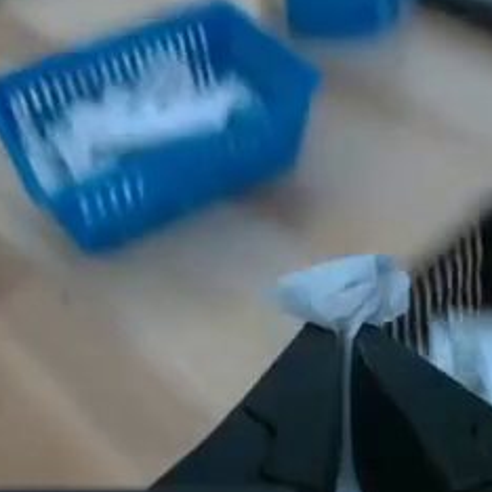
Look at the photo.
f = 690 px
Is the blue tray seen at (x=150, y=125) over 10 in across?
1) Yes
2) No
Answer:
2)
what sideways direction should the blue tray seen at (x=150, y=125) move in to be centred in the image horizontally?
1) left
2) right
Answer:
2)
